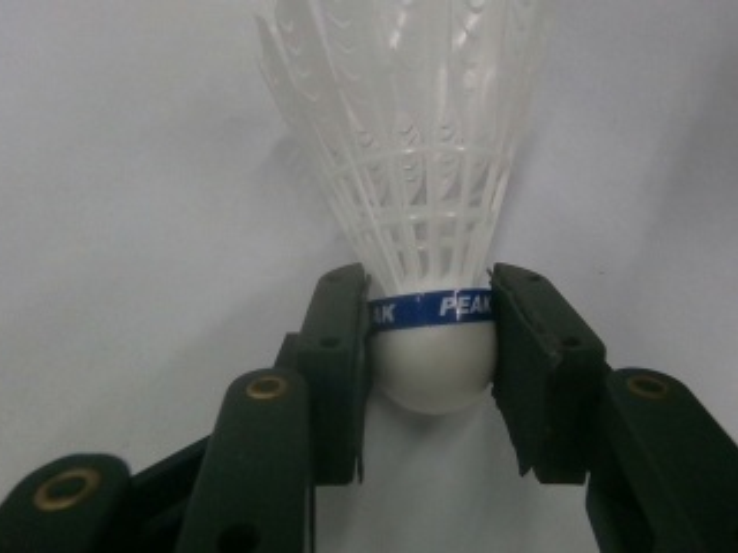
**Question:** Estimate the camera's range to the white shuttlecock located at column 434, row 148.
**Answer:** ~8.2 centimeters

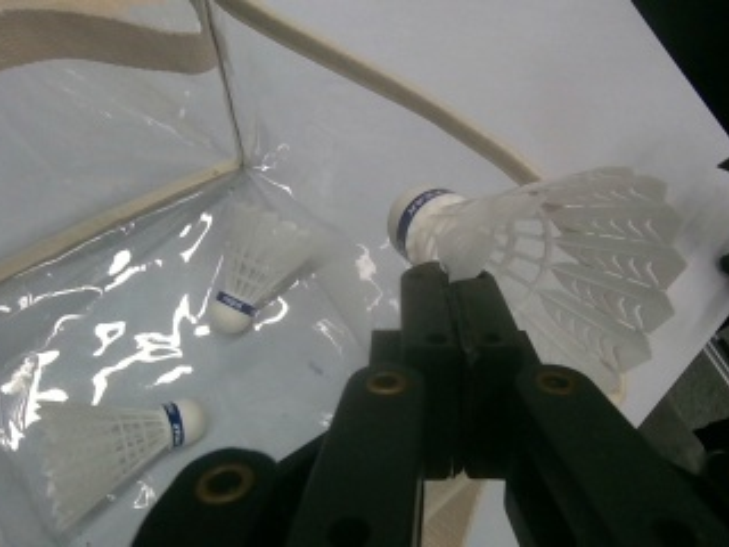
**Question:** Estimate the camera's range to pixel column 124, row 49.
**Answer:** ~20.5 centimeters

